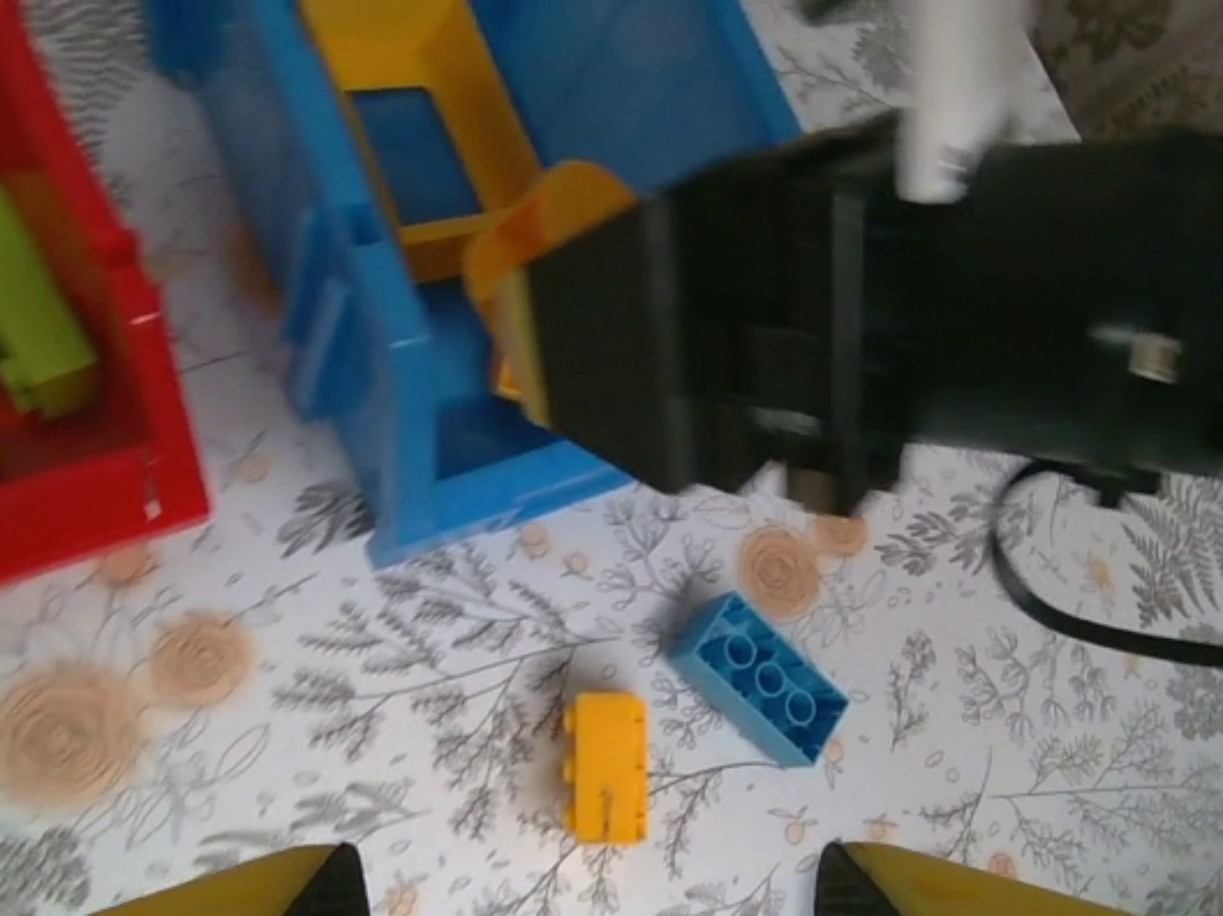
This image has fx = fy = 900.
### Seen from the camera, which is farther off, the red bin seen at (151, 440) or the blue brick seen at (757, 676)? Use a full sentence.
In this photo, of the red bin seen at (151, 440) and the blue brick seen at (757, 676), the more distant one is the blue brick.

### Judging from the image, how far is the orange-yellow brick seen at (606, 764) from the blue brick seen at (757, 676)? Roughly is fine. Use a full sentence.
In the real scene, the orange-yellow brick seen at (606, 764) and the blue brick seen at (757, 676) are separated by 7 centimeters, point to point.

### Not the pixel distance, the real one: how far is the red bin seen at (151, 440) from the floral table seen at (290, 695)? Roughly is fine. Use a full sentence.
The red bin seen at (151, 440) and the floral table seen at (290, 695) sit about 9 centimeters from each other.

### Could you estimate how far the orange-yellow brick seen at (606, 764) is from the camera? Roughly is fine. Use a full sentence.
The distance between the lens and the orange-yellow brick seen at (606, 764) is 29 centimeters.

